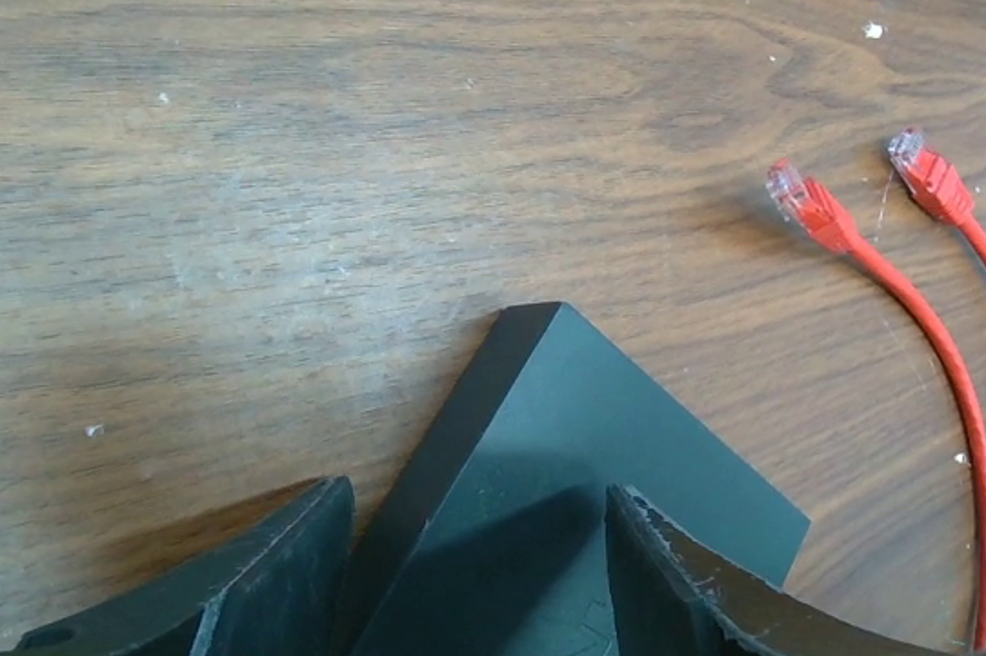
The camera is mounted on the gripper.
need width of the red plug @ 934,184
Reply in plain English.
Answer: Probably around 1.7 centimeters.
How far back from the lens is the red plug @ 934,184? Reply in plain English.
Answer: I'd estimate 24.3 centimeters.
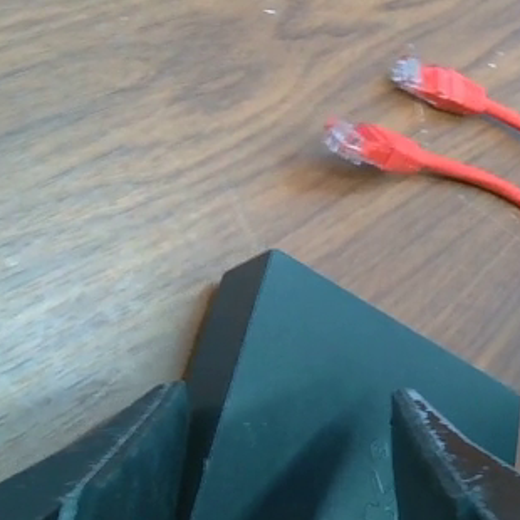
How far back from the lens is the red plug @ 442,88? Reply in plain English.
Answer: I'd estimate 25.4 centimeters.
